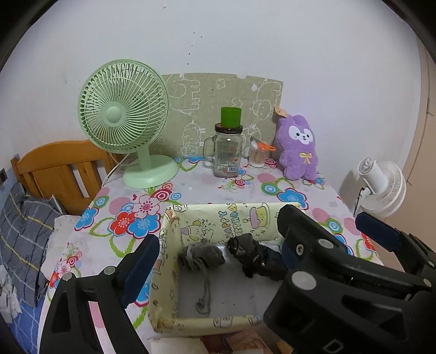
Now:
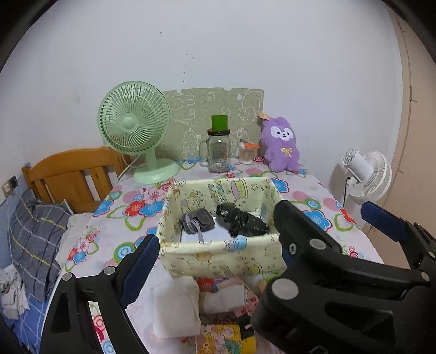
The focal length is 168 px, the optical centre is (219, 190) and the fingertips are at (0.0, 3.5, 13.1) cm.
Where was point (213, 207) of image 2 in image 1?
[222, 237]
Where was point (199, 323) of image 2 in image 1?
out of view
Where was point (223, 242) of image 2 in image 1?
[245, 320]
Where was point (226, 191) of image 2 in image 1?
[243, 220]
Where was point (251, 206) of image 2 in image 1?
[270, 236]
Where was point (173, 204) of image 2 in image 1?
[170, 238]
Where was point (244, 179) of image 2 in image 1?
[267, 204]
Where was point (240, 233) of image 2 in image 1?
[257, 273]
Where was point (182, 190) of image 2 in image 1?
[182, 217]
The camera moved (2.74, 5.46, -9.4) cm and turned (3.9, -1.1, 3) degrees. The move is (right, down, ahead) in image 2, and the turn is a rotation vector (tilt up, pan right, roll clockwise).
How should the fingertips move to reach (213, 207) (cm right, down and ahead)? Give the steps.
In image 1: (222, 237)
Lens distortion: small
Without the rotation = (222, 237) rotated by (-3.9, 1.1, -3) degrees = (228, 249)
Disparity in y = 249 - 207 = 42 px
Pixels from centre = 249 - 190 = 59 px
Depth = (focal length × move down - pixels from centre × move ahead) / disparity = (168 × 5.46 - 59 × (-9.4)) / 42 = (917.28 - (-554.6)) / 42 = 1471.88 / 42 = 35.0 cm
Right of the camera ≈ -1.4 cm
Down from the camera ≈ 3.7 cm
From the fingertips = (right, down, depth) - fingertips = (-1.4, 3.7, 35.0) - (0.0, 3.5, 13.1) = (-1.4, 0.2, 21.9) cm
Would closing now pinch that exact spot? no
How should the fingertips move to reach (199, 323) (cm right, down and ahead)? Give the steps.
In image 1: out of view, so can't triangulate
Estimated depth ≈ 15.5 cm
Right of the camera ≈ -2.5 cm
Down from the camera ≈ 16.1 cm
From the fingertips = (right, down, depth) - fingertips = (-2.5, 16.1, 15.5) - (0.0, 3.5, 13.1) = (-2.5, 12.6, 2.4) cm
Would closing now pinch that exact spot? no
